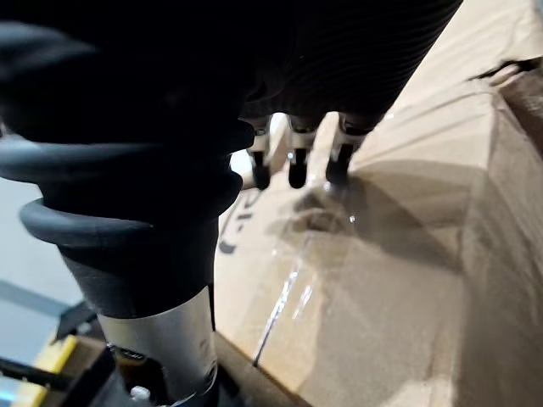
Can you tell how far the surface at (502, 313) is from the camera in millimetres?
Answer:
96 mm
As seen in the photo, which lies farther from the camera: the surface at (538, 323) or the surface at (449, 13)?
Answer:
the surface at (538, 323)
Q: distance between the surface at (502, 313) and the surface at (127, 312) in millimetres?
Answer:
132 mm
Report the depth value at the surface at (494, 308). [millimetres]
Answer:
96 mm
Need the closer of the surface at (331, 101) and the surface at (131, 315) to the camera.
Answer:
the surface at (131, 315)
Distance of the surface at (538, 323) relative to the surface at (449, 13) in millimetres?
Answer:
122 mm
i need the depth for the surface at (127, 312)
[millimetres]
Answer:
74 mm
